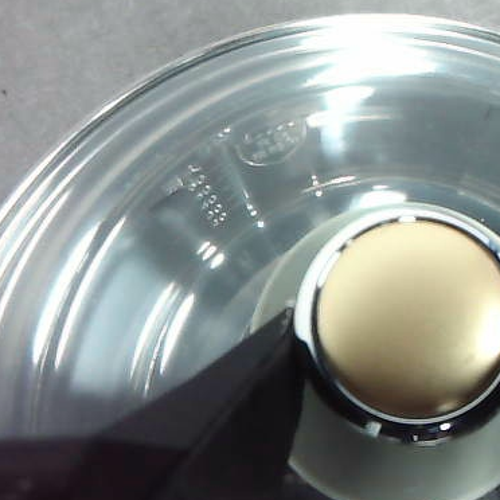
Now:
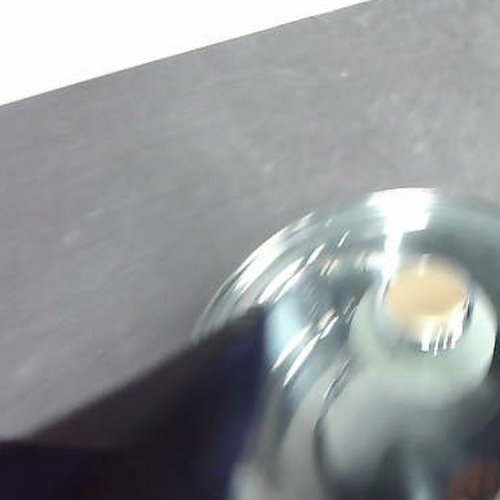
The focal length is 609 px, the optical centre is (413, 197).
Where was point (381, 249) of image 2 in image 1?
[334, 110]
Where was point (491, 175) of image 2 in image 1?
out of view
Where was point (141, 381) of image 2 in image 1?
on the gripper
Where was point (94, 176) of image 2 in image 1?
out of view
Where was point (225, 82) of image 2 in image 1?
out of view
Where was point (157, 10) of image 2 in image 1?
out of view
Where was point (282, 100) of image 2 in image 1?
out of view
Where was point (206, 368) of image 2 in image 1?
on the gripper
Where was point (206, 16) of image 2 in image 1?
out of view
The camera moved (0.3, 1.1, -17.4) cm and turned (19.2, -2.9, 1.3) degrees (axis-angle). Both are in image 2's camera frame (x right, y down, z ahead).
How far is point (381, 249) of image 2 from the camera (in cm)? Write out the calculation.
Same point in image 1: (334, 110)
Lens distortion: small
Without the rotation = (334, 110) rotated by (-19.2, 2.9, -1.3) degrees = (365, 318)
Shift in y = 318 - 249 = 69 px
Pixels from centre = 318 - 197 = 121 px
Depth = (focal length * move down - pixels from centre * move ahead) / shift = (609 * 1.1 - 121 * (-17.4)) / 69 = (669.9 - (-2105.4)) / 69 = 2775.3 / 69 = 40.2 cm
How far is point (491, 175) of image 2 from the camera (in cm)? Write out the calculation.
Same point in image 1: out of view, so can't triangulate
Depth by eye ~ 59.4 cm
